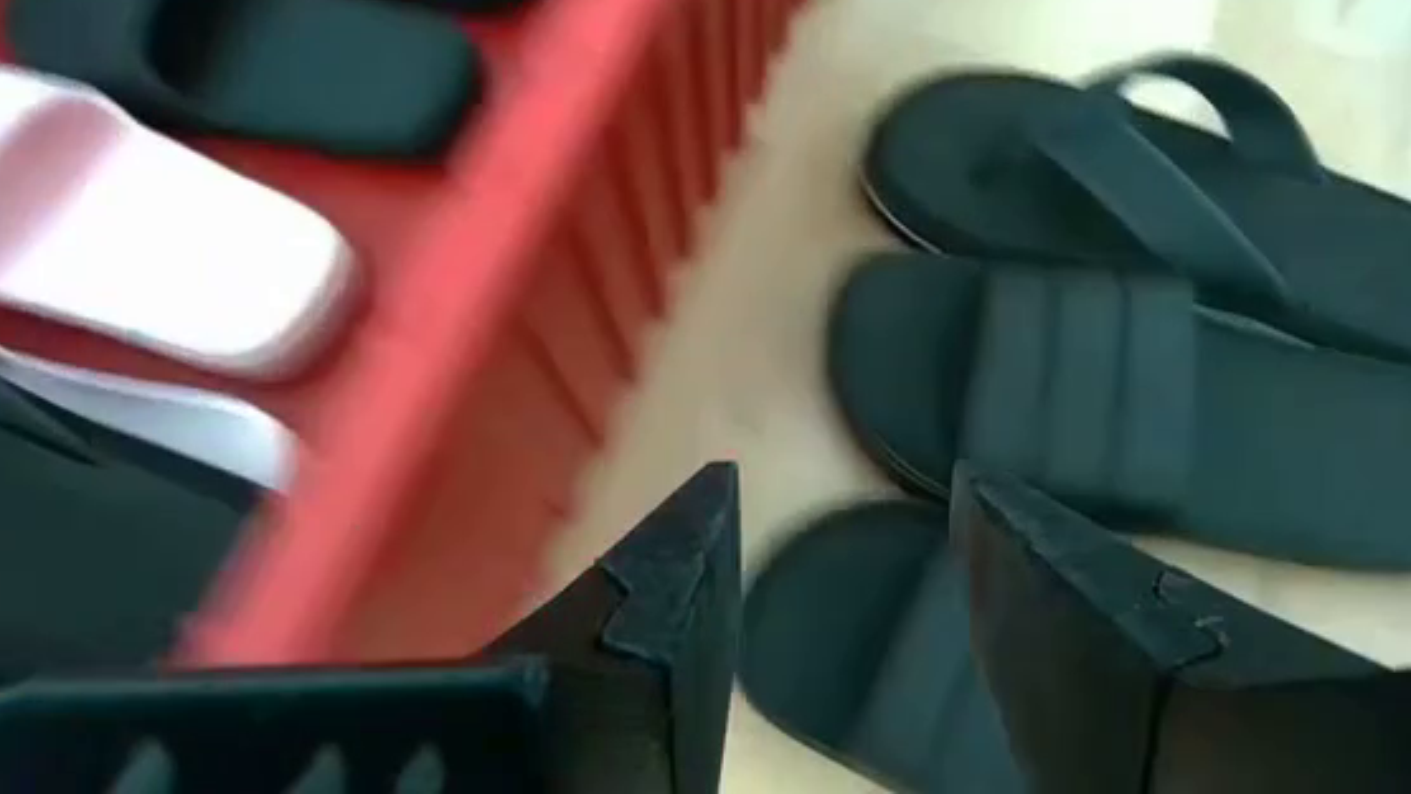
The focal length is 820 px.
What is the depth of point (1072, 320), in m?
0.301
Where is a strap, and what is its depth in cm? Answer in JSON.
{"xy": [1079, 402], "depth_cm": 28.6}
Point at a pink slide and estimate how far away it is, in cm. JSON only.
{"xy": [120, 237], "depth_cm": 33.7}
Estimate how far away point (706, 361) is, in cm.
35.8
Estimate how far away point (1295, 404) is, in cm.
31.4
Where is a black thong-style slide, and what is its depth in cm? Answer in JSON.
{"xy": [234, 49], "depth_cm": 37.6}
